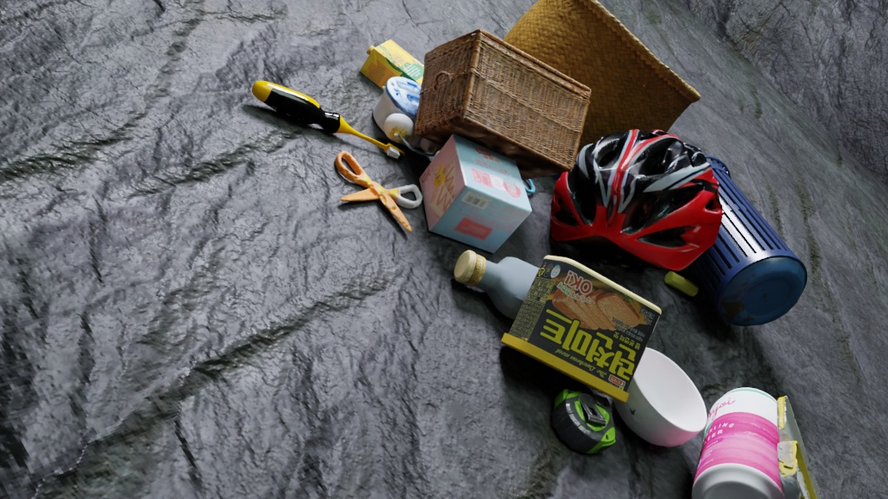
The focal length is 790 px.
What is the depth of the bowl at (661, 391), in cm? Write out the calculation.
Opposite edges: (631, 383), (705, 425)
Physical size across the view: about 9.0 cm
Size in the image = sqrt((705 - 631)^2 + (425 - 383)^2) = 85 px
Depth = focal length * physical size / size in the image = 790 * 9.0 / 85 = 83.6 cm
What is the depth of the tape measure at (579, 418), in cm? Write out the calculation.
Opposite edges: (550, 421), (614, 422)
Physical size across the view: about 6.1 cm
Size in the image = sqrt((614 - 550)^2 + (422 - 421)^2) = 64 px
Depth = focal length * physical size / size in the image = 790 * 6.1 / 64 = 75.3 cm
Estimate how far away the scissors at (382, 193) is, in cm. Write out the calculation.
Opposite edges: (334, 162), (420, 205)
Physical size across the view: about 10.6 cm
Size in the image = sqrt((420 - 334)^2 + (205 - 162)^2) = 96 px
Depth = focal length * physical size / size in the image = 790 * 10.6 / 96 = 87.2 cm
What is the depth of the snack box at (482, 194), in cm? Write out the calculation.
Opposite edges: (422, 173), (524, 220)
Physical size across the view: about 13.0 cm
Size in the image = sqrt((524 - 422)^2 + (220 - 173)^2) = 112 px
Depth = focal length * physical size / size in the image = 790 * 13.0 / 112 = 91.7 cm
